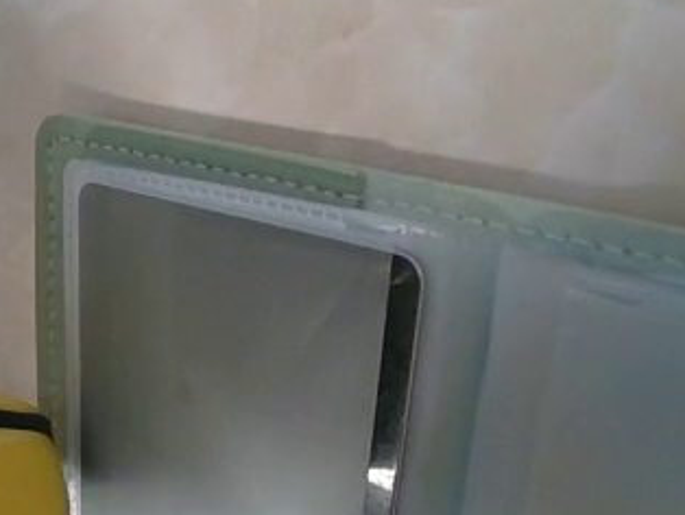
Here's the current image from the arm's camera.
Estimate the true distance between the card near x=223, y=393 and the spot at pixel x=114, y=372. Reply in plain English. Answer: Between the card near x=223, y=393 and the spot at pixel x=114, y=372, the distance is 0.024 m.
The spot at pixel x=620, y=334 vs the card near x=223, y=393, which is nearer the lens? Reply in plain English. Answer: From the camera's viewpoint, the closer of the spot at pixel x=620, y=334 and the card near x=223, y=393 is the spot at pixel x=620, y=334.
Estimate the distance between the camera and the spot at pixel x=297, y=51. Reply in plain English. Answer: The spot at pixel x=297, y=51 has a depth from the camera of 0.107 m.
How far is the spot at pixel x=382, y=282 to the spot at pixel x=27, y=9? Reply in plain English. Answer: The distance of the spot at pixel x=382, y=282 from the spot at pixel x=27, y=9 is about 0.075 m.
